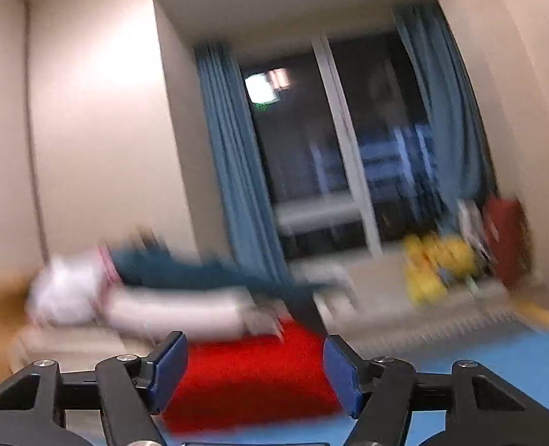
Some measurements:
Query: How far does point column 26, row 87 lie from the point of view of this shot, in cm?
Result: It's roughly 163.9 cm from the lens.
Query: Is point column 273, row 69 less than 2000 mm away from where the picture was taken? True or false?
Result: False
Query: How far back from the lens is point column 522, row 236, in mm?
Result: Around 1352 mm.
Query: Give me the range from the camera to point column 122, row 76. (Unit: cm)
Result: About 158.0 cm.
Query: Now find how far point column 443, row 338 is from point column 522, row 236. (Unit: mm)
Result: Just about 558 mm.
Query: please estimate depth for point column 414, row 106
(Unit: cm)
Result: Roughly 230.9 cm.
